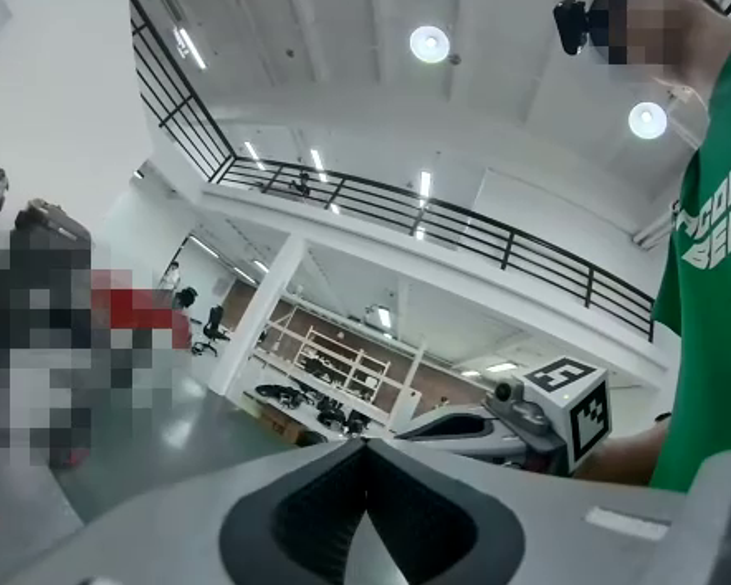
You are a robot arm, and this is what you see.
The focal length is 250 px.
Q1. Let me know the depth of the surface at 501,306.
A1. roughly 266.4 centimetres

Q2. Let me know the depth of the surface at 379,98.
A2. roughly 468.6 centimetres

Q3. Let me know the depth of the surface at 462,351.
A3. roughly 564.2 centimetres

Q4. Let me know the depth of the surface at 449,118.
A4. roughly 443.7 centimetres

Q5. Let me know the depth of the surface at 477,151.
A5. roughly 470.9 centimetres

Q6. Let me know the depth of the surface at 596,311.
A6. roughly 275.4 centimetres

